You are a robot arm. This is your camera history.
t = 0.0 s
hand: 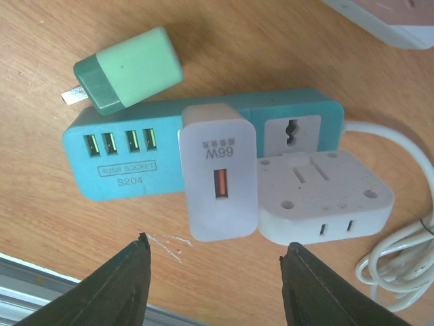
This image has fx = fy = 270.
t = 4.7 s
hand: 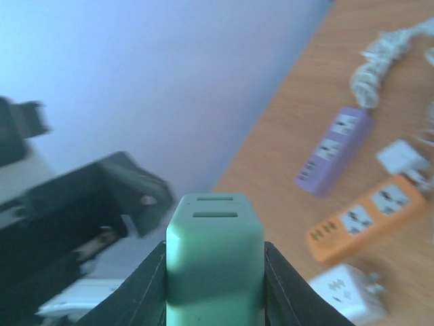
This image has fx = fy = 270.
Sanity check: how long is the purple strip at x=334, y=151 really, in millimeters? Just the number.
160
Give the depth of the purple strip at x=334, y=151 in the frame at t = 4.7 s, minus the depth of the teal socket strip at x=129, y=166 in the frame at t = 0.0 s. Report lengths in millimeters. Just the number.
283
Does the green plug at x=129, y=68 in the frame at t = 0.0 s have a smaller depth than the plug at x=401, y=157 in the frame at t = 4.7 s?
yes
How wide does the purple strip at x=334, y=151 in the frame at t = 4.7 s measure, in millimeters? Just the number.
56
